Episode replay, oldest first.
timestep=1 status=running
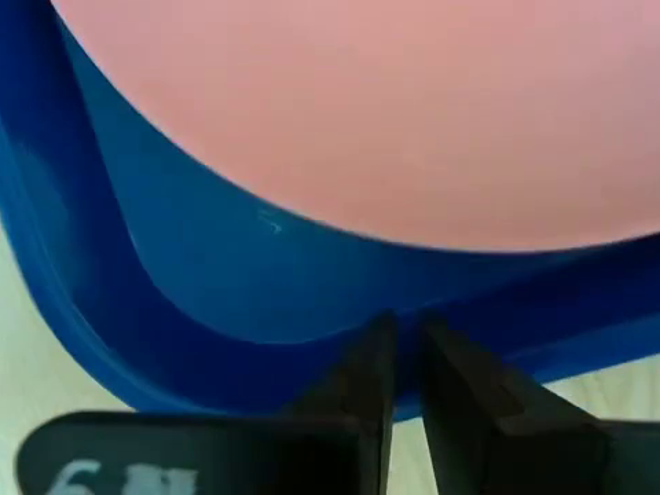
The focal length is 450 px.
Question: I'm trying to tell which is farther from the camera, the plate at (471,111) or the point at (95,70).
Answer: My answer is the point at (95,70).

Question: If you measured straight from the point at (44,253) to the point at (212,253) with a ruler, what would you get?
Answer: Looks like 43 millimeters.

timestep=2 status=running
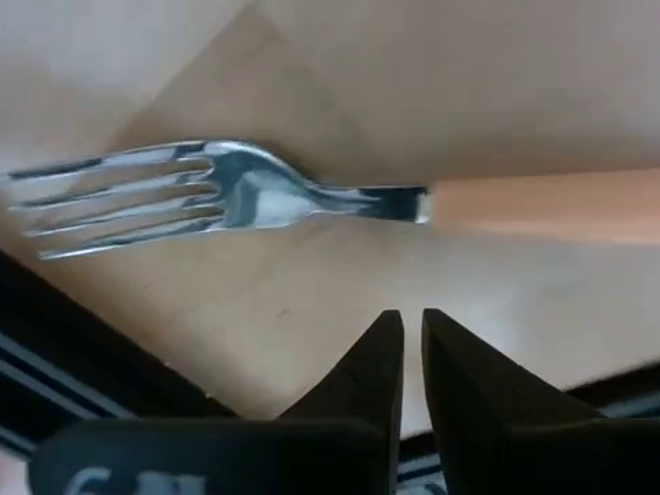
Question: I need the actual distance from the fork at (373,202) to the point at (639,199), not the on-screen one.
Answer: Around 62 millimeters, point to point.

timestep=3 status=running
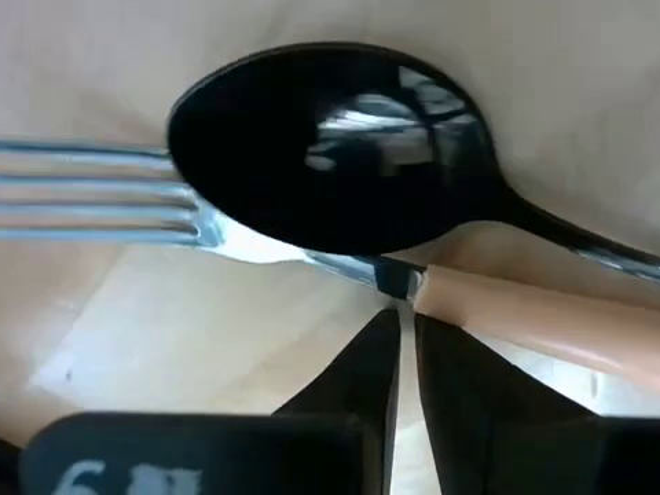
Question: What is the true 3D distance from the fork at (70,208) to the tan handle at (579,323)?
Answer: 112 millimeters

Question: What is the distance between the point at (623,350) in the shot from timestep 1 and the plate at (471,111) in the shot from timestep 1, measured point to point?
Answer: 67 millimeters or so.

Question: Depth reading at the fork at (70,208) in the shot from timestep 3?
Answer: Close to 102 millimeters.

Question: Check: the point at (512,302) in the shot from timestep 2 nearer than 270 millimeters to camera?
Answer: yes

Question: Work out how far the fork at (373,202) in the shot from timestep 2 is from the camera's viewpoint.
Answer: The fork at (373,202) in the shot from timestep 2 sits about 111 millimeters away.

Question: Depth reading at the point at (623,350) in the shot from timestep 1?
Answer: 95 millimeters.

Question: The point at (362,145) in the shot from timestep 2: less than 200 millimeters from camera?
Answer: yes

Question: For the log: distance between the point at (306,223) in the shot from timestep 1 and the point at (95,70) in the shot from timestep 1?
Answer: Just about 81 millimeters.

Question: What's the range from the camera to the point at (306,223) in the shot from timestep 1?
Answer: Estimated at 132 millimeters.

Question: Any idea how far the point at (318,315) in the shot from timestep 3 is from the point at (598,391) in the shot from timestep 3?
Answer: It comes to 69 millimeters.

